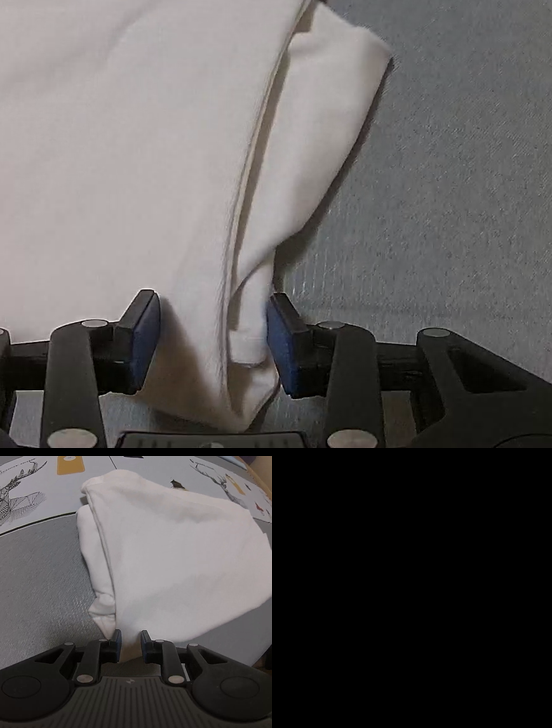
1. whether the point at x=62, y=110 is farther from the viewer than the point at x=168, y=220
Write 1 for yes and 0 for no.
1
2. Guess how far the garment located at x=27, y=98 is from the lens. Give it in metres.
Roughly 0.203 metres.
3. Say the depth of the point at x=53, y=129. Give it in metres.
Roughly 0.192 metres.
4. Depth estimate for the point at x=364, y=296, please. Give it in metres.
Roughly 0.194 metres.
